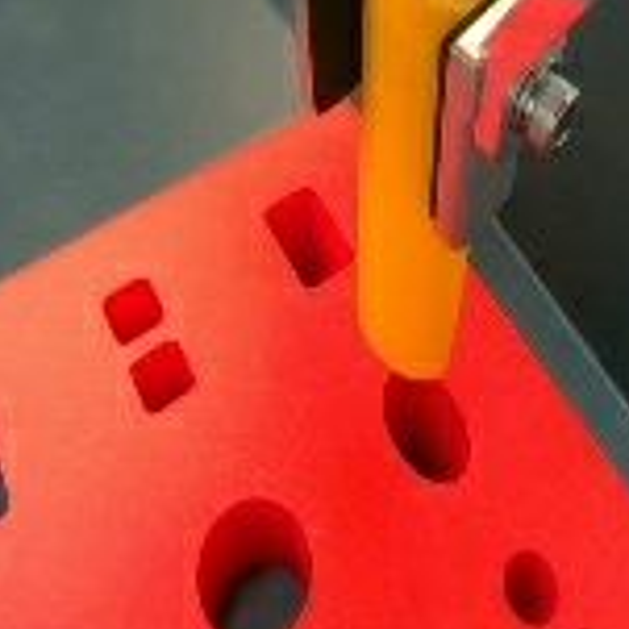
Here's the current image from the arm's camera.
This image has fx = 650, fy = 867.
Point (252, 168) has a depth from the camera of 277 millimeters.
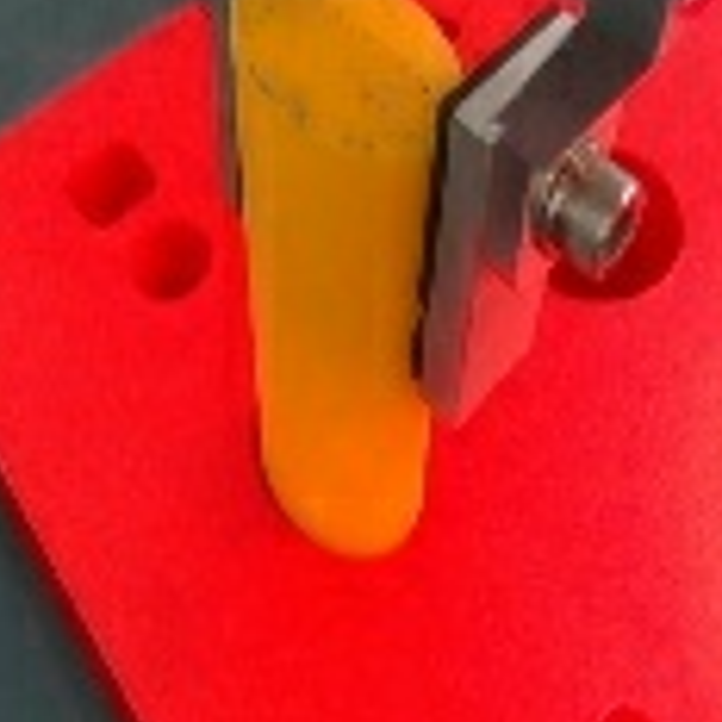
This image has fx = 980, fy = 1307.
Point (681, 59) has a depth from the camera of 229 millimeters.
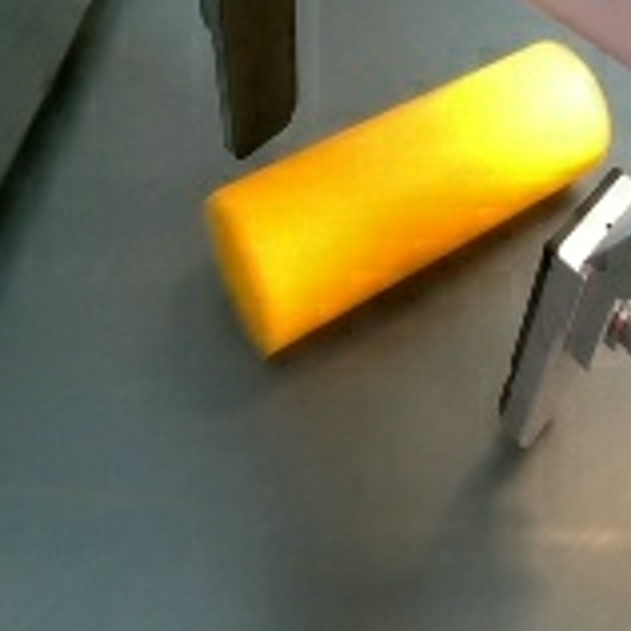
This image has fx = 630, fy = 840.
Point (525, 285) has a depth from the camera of 157 millimeters.
